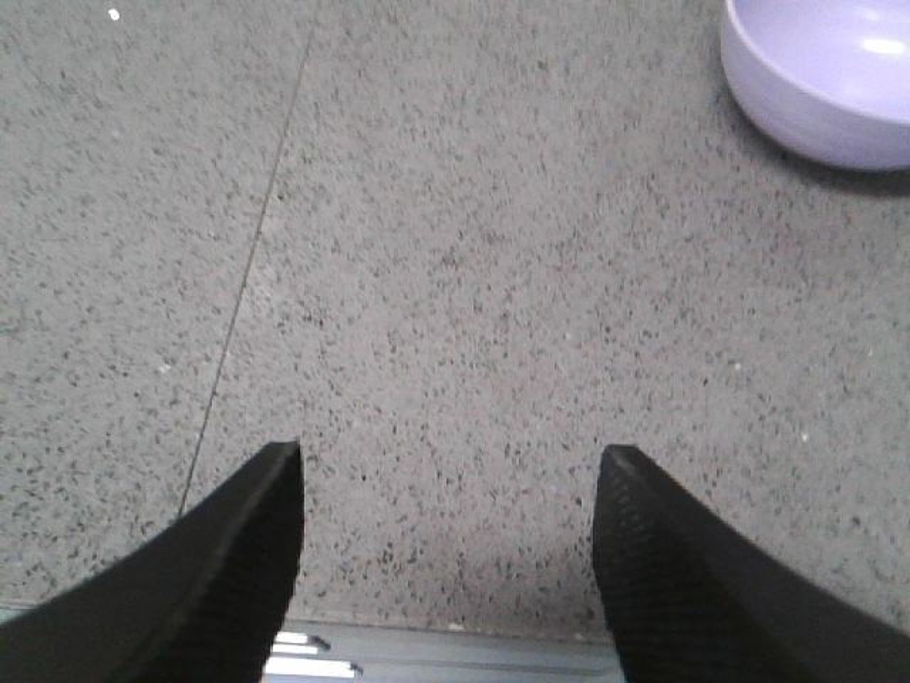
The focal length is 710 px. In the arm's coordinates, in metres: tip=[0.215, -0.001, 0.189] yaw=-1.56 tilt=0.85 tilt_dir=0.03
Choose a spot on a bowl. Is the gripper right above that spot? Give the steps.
Bowl: pixel (816, 70)
Spot straight below the gripper: (450, 594)
Error right in the image ≈ 0.178 m
Error up in the image ≈ 0.246 m
Image right, in the arm's axes = (cos(yaw), sin(yaw)) = (cos(-1.56), sin(-1.56)) = (0.011, -1.000)
Image up, in the arm's axes = (-sin(yaw), cos(yaw)) = (1.000, 0.011)
Move = error right × image right + error up × image up = 0.178 × (0.011, -1.000) + 0.246 × (1.000, 0.011) = (0.248, -0.175) m
Target = tip + move = (0.215, -0.001) + (0.248, -0.175) = (0.463, -0.176) m
Length of the move = √(0.248² + (-0.175)²) = 0.304 m
Lined up (within 0.02 m)? 0.304 ≥ 0.02, so no
